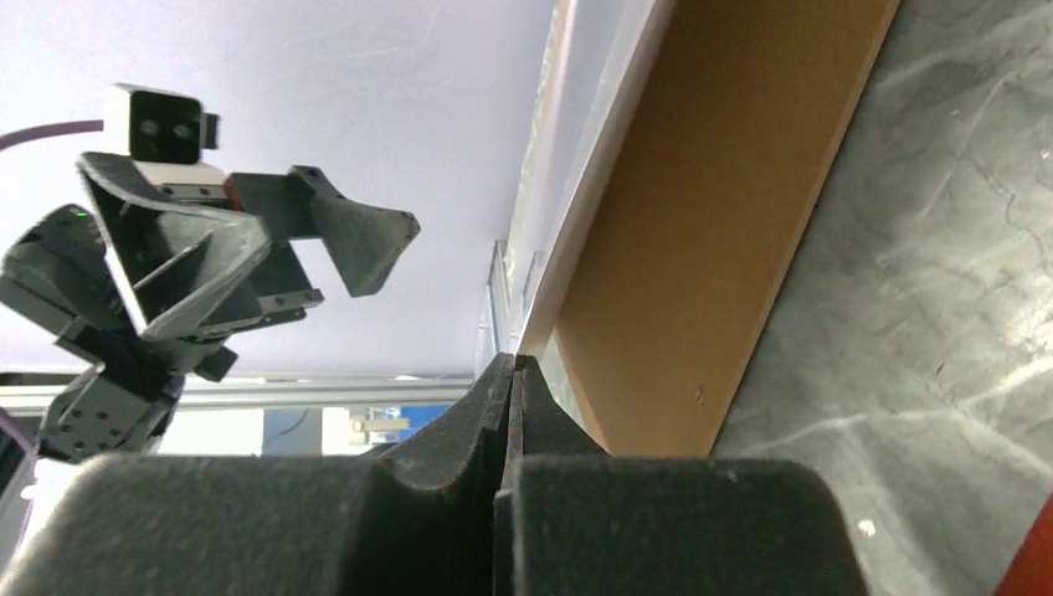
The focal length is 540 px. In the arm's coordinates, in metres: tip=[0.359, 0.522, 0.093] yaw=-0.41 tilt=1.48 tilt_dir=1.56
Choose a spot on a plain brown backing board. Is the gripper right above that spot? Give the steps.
Plain brown backing board: at (765, 61)
Spot straight below the gripper: (737, 371)
Gap right in the picture ≈ 0.036 m
Gap up in the picture ≈ 0.082 m
Picture right, in the arm's axes = (cos(yaw), sin(yaw)) = (cos(-0.41), sin(-0.41)) = (0.917, -0.399)
Picture up, in the arm's axes = (-sin(yaw), cos(yaw)) = (0.399, 0.917)
Move = gap right × picture right + gap up × picture up = 0.036 × (0.917, -0.399) + 0.082 × (0.399, 0.917) = (0.066, 0.061) m
Target = tip + move = (0.359, 0.522) + (0.066, 0.061) = (0.425, 0.583) m
Distance to move = √(0.066² + 0.061²) = 0.090 m
Lined up (within 0.02 m)? 0.090 ≥ 0.02, so no
